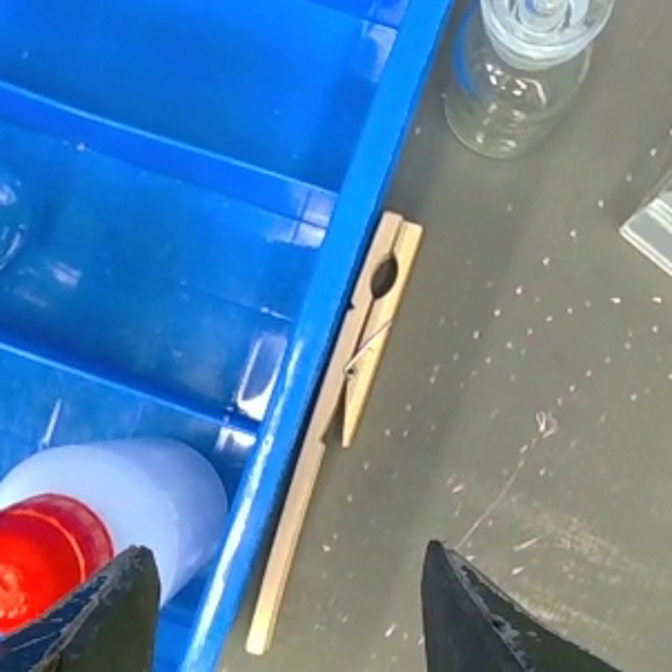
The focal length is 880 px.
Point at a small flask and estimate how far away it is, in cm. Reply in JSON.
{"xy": [541, 12], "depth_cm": 25.1}
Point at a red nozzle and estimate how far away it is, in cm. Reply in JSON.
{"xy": [32, 552], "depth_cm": 20.4}
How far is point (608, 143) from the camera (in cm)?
33.8
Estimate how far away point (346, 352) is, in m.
0.334
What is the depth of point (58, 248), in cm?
34.7
